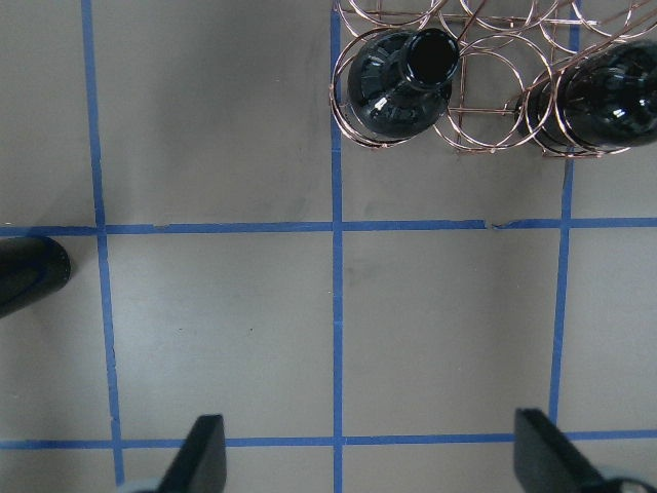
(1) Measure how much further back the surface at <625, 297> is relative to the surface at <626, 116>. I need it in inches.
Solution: Depth difference is 7.6 in.
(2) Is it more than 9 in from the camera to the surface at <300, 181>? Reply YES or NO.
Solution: YES.
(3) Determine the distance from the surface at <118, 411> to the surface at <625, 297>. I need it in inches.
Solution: About 22.2 in.
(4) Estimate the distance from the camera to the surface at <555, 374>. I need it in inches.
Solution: It's about 20.4 in away.
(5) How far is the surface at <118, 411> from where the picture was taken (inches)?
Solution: It's 20.5 in away.
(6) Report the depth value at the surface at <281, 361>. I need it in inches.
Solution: That's 20.2 in.
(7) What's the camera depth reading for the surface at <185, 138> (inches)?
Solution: 18.8 in or so.
